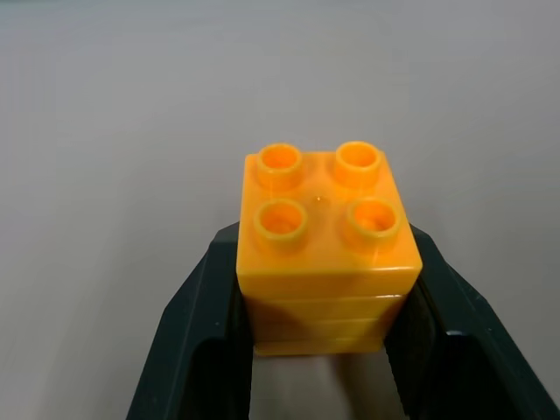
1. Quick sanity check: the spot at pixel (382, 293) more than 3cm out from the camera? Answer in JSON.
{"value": true}
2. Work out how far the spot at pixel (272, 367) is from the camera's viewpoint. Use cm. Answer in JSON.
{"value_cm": 8.2}
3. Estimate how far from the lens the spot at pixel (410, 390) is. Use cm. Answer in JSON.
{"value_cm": 6.6}
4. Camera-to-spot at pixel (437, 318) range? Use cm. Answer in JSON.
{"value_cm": 5.8}
